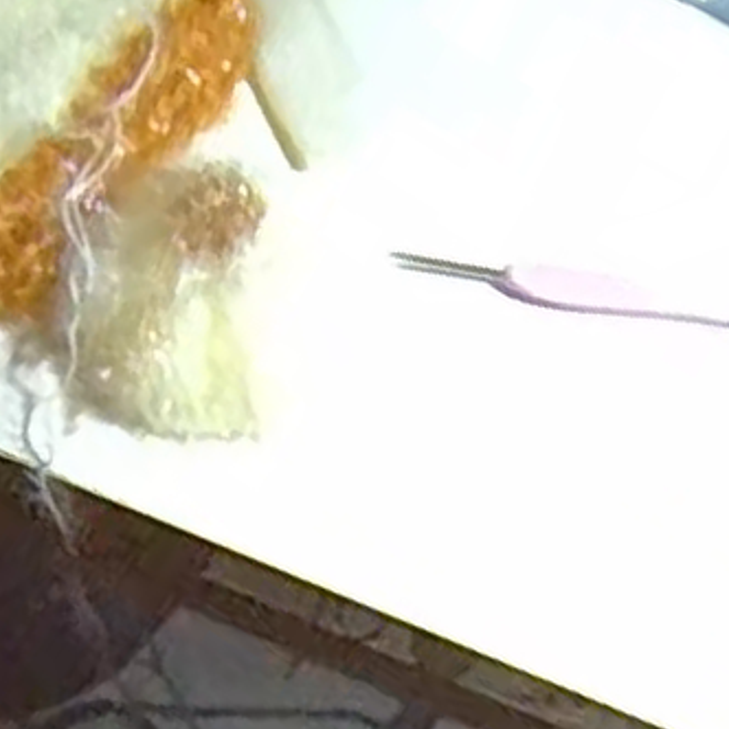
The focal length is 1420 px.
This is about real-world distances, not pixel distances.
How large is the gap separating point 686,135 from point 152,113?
0.16 m

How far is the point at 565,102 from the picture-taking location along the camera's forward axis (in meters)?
0.44

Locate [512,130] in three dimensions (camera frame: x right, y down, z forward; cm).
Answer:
(4.3, -6.8, 43.2)

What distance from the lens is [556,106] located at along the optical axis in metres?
0.44

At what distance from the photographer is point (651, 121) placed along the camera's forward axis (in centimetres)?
43.8

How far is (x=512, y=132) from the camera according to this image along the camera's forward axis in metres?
0.43

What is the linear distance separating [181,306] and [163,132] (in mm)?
75

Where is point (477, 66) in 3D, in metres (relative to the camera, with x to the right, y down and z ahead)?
(0.033, -0.088, 0.438)

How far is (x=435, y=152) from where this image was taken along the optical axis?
1.398 feet

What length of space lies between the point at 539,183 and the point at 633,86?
45mm

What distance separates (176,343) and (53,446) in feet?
0.14

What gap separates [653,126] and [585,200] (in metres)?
0.03

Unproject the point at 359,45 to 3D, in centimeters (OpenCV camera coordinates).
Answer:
(-0.2, -9.4, 43.4)

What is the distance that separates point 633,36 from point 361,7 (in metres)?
0.08

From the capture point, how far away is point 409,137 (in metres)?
0.43

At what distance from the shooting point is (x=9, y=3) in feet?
1.28

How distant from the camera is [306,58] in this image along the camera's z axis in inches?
16.90

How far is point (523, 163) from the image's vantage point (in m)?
0.43
